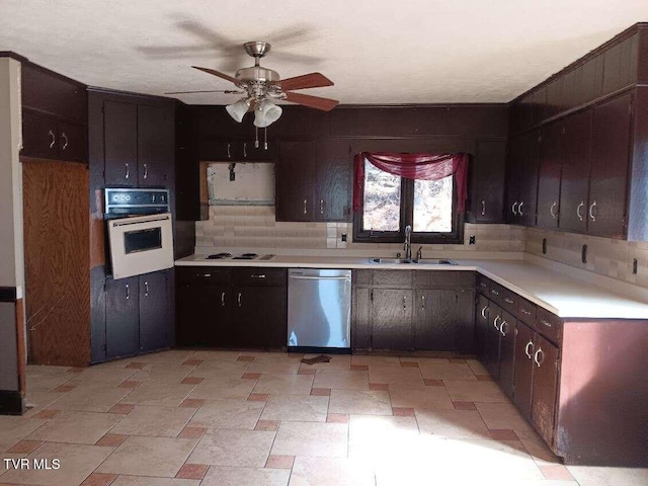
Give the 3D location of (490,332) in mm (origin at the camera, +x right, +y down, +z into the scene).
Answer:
(1379, 742, 4375)

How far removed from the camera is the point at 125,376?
14.4 ft

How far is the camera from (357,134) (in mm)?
5215

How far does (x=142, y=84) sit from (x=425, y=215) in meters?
2.98

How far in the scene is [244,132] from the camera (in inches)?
207

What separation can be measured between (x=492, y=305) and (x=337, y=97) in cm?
229

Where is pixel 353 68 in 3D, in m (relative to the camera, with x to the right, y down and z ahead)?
(0.21, -1.25, 3.78)

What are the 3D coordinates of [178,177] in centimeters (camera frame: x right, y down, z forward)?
(-141, -63, 512)

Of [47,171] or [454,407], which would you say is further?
[47,171]

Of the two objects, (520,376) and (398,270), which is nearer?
(520,376)

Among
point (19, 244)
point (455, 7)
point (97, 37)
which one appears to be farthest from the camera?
point (19, 244)

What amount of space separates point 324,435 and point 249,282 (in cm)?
204

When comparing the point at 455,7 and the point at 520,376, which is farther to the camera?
the point at 520,376

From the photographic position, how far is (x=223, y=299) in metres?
5.11

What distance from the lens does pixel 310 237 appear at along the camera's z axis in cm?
559

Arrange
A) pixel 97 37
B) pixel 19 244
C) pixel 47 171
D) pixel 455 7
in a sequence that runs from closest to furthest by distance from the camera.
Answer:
pixel 455 7, pixel 97 37, pixel 19 244, pixel 47 171

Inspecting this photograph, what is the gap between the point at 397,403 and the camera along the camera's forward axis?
12.7ft

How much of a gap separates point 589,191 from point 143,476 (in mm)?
3118

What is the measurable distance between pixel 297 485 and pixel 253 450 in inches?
18.6

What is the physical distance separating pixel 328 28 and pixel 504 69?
1531 millimetres

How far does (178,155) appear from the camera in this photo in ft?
16.7

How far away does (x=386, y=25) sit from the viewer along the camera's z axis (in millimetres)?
2867

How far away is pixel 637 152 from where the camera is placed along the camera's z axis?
287 centimetres
